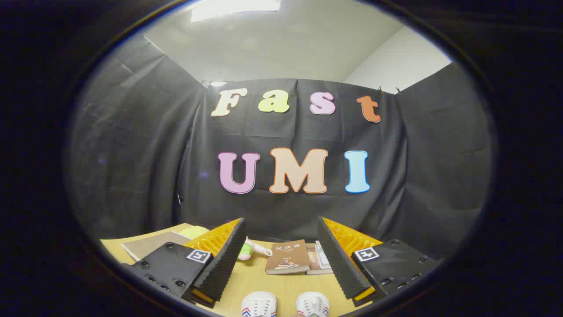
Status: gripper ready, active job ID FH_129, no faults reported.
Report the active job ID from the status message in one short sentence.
The active job ID is FH_129.
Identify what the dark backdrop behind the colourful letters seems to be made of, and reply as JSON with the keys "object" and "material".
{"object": "dark backdrop", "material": "fabric"}
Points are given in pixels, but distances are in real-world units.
So how far is the spot at pixel (x=318, y=64) from the spot at pixel (x=258, y=214)? Reply in plain English.
The distance of the spot at pixel (x=318, y=64) from the spot at pixel (x=258, y=214) is about 2.246m.
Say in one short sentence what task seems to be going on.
A two-fingered gripper seems to be open and facing a table with a few items on it, perhaps about to pick something up.
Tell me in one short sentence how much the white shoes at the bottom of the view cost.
I can't tell the price of the shoes from a photo.
